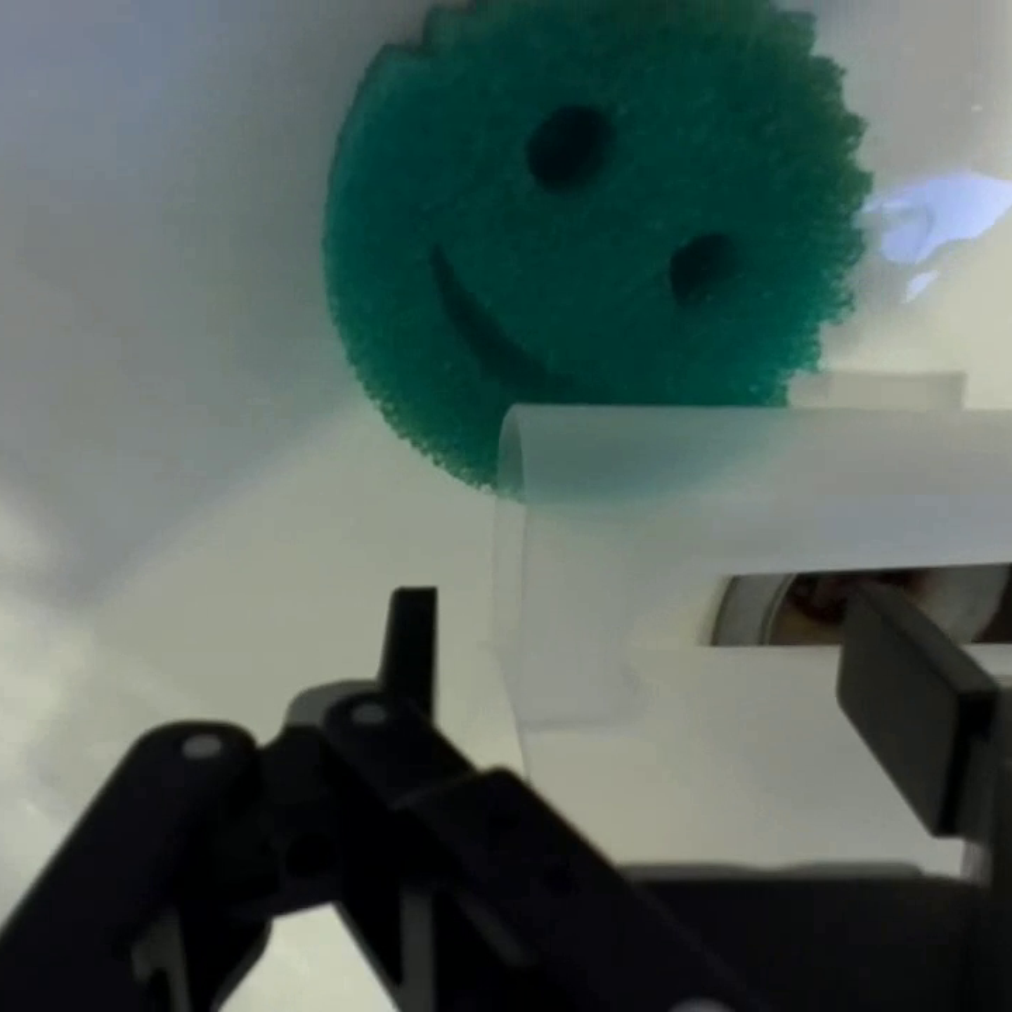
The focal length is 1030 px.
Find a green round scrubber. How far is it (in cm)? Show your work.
Location: (600, 184)
Edges: (325, 243), (862, 243)
Span in the image = 862 - 325 = 537 px
Physical span ~ 9.6 cm
Depth = focal length * physical span / span in the image = 1030 * 9.6 / 537 = 18.4 cm
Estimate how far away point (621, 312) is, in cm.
18.5
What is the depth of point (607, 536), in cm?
17.8
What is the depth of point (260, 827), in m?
0.112
